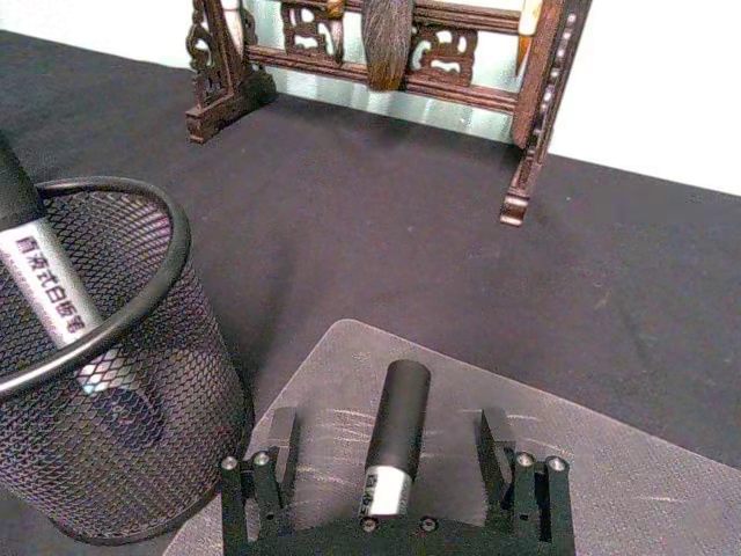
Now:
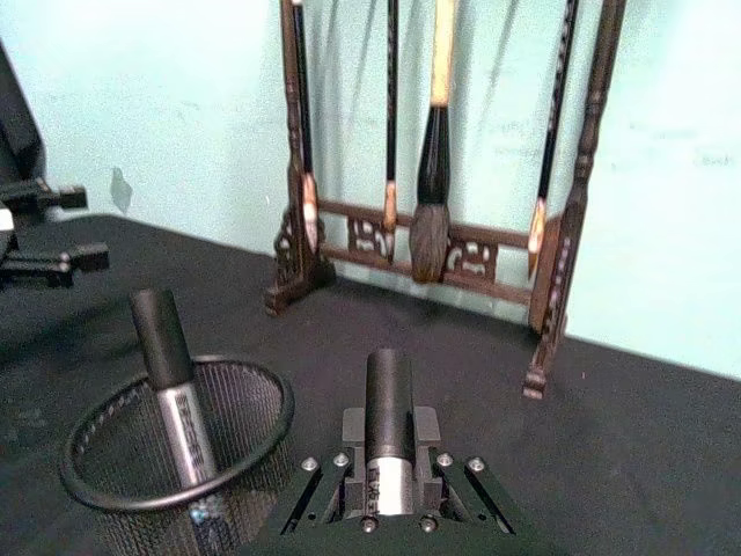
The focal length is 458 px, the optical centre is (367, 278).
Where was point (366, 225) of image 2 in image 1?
[305, 12]
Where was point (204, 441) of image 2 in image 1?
[79, 298]
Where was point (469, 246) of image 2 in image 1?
[440, 34]
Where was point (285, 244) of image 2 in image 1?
[202, 46]
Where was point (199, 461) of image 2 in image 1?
[77, 325]
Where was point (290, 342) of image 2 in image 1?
[221, 173]
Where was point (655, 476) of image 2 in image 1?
[645, 304]
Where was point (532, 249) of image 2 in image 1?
[524, 31]
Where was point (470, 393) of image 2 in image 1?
[439, 222]
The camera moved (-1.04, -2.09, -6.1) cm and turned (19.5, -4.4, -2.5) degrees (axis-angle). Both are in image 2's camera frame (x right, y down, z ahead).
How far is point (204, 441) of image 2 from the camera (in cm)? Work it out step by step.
Same point in image 1: (79, 298)
Lens distortion: small
Corrected for the turn = (79, 298) rotated by (-19.5, 4.4, 2.5) degrees = (104, 446)
Disparity in x = 104 - 204 = -100 px
Pixels from centre = 104 - 367 = -263 px
Depth = (focal length * move right - pixels from centre * move ahead) / disparity = (458 * (-1.04) - (-263) * (-6.1)) / (-100) = (-476.32 - 1604.3) / (-100) = -2080.62 / (-100) = 20.8 cm
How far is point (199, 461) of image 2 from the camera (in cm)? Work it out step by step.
Same point in image 1: (77, 325)
Lens distortion: small
Corrected for the turn = (77, 325) rotated by (-19.5, 4.4, 2.5) degrees = (95, 475)
Disparity in x = 95 - 199 = -104 px
Pixels from centre = 95 - 367 = -272 px
Depth = (focal length * move right - pixels from centre * move ahead) / disparity = (458 * (-1.04) - (-272) * (-6.1)) / (-104) = (-476.32 - 1659.2) / (-104) = -2135.52 / (-104) = 20.5 cm
